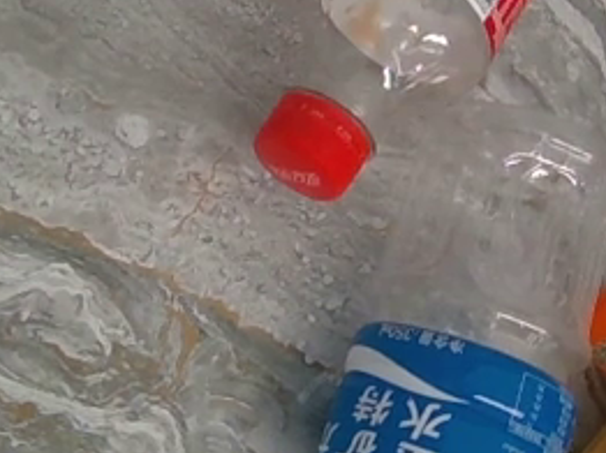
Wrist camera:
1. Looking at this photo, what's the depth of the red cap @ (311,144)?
Along the camera's viewing axis, the red cap @ (311,144) is 24.7 cm out.
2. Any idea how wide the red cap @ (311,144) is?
The red cap @ (311,144) is approximately 2.9 cm in width.
